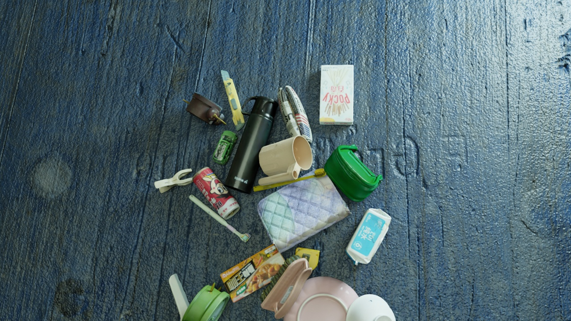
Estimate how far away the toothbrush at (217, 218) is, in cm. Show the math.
Opposite edges: (189, 198), (249, 239)
True size across the view ≈ 18.2 cm
Size in the image = √((249 − 189)² + (239 − 198)²) = 73 px
Focal length ≈ 410 px
Depth = focal length × true size ÷ size in the image = 410 × 18.2 ÷ 73 = 102.2 cm
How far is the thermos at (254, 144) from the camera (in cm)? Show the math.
Opposite edges: (262, 96), (236, 190)
True size across the view ≈ 24.7 cm
Size in the image = √((262 − 236)² + (190 − 96)²) = 98 px
Depth = focal length × true size ÷ size in the image = 410 × 24.7 ÷ 98 = 103.3 cm
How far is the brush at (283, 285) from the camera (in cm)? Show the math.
Opposite edges: (305, 258), (268, 310)
True size across the view ≈ 14.5 cm
Size in the image = √((305 − 268)² + (310 − 258)²) = 64 px
Depth = focal length × true size ÷ size in the image = 410 × 14.5 ÷ 64 = 92.9 cm
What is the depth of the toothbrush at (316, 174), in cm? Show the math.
Opposite edges: (253, 191), (325, 171)
True size across the view ≈ 17.7 cm
Size in the image = √((325 − 253)² + (191 − 171)²) = 75 px
Depth = focal length × true size ÷ size in the image = 410 × 17.7 ÷ 75 = 96.8 cm
